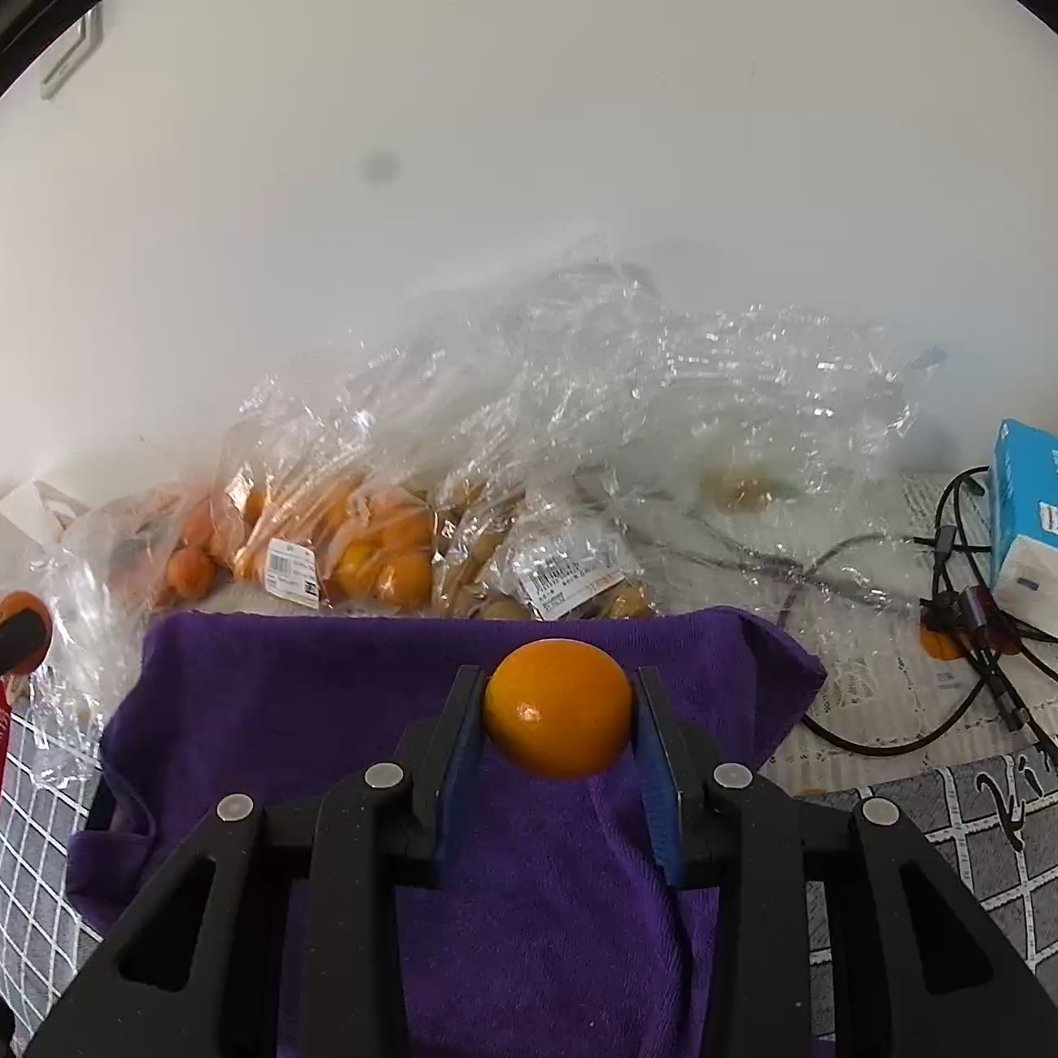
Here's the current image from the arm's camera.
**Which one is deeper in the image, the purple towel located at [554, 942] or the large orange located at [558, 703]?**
purple towel

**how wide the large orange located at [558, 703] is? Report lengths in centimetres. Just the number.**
3.2

